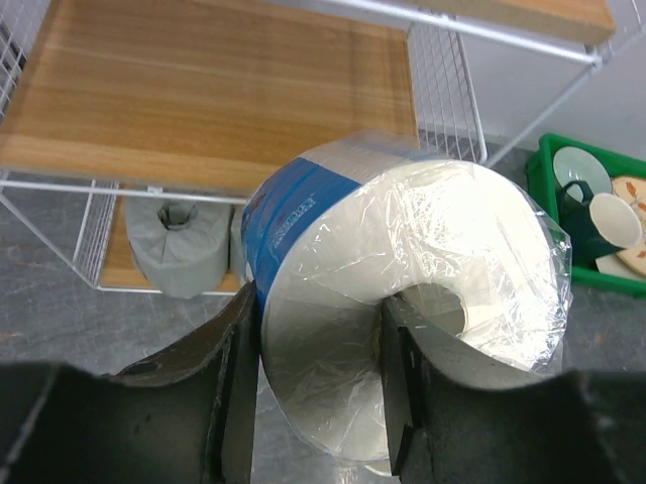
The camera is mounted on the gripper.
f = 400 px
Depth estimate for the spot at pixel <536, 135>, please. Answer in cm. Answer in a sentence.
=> Along the camera's viewing axis, the spot at pixel <536, 135> is 70.6 centimeters out.
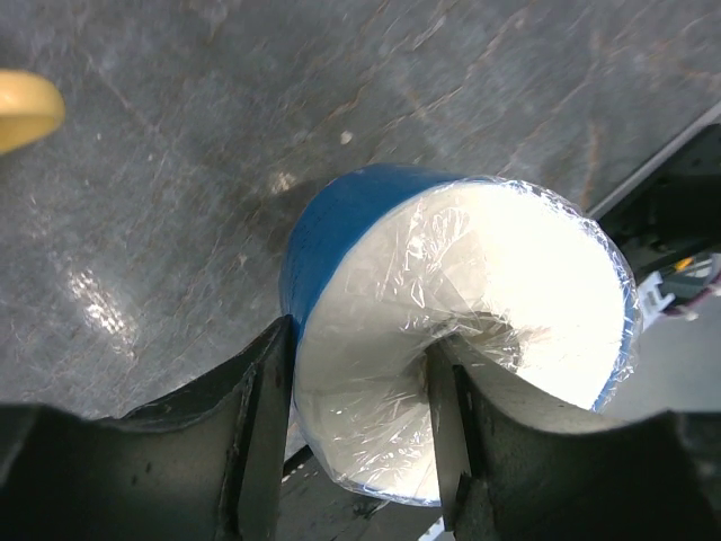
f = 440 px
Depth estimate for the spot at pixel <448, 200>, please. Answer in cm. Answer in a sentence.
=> Along the camera's viewing axis, the spot at pixel <448, 200> is 12.1 centimeters out.
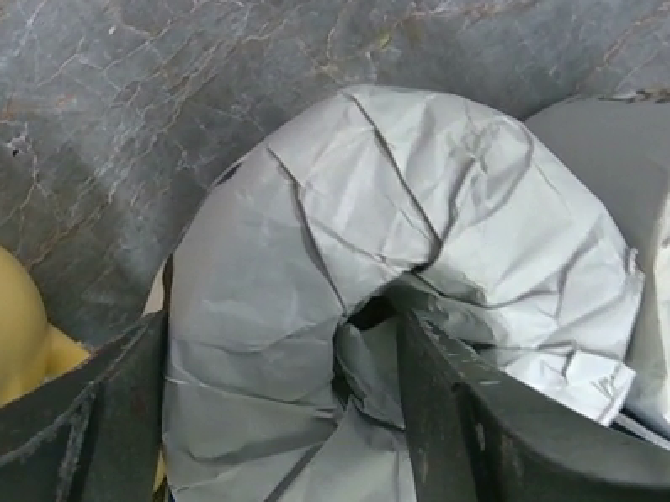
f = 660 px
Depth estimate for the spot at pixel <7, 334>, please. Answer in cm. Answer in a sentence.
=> Along the camera's viewing axis, the spot at pixel <7, 334> is 15.3 centimeters out.
